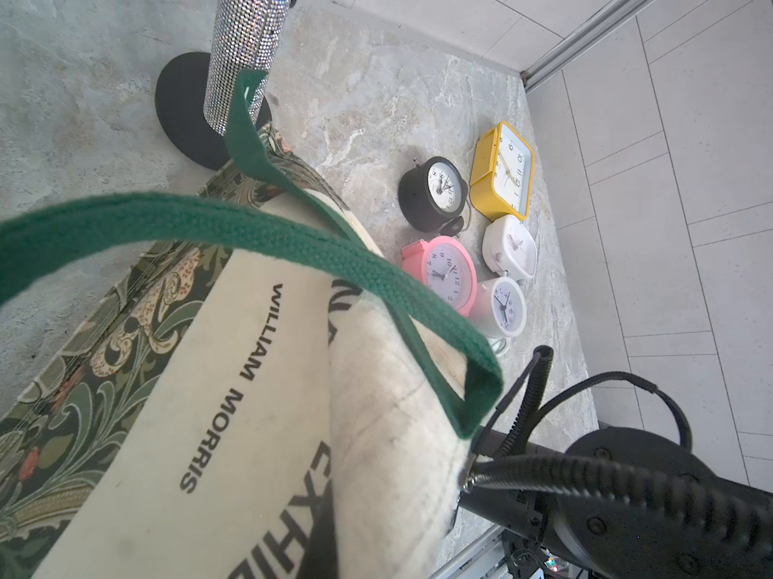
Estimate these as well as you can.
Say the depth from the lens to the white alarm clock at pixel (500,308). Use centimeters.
about 48.9cm
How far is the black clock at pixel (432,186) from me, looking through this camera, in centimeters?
about 43.9cm
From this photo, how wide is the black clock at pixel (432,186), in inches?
about 3.9in
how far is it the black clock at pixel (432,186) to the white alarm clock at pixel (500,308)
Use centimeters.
about 20.2cm
